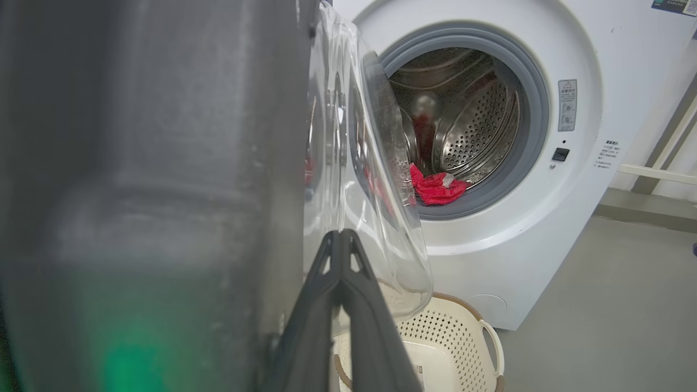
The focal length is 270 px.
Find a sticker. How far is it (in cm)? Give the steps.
Location: (567, 85)
Opposite edges: (567, 131), (568, 79)
Span in the image = √((568 - 567)² + (131 - 79)²) = 52 px
True span ≈ 8.0 cm
Distance from the camera = focal length × true span / span in the image = 270 × 8.0 / 52 = 41.5 cm
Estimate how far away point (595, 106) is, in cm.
38.9
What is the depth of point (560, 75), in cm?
38.4
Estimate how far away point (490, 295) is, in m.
0.576
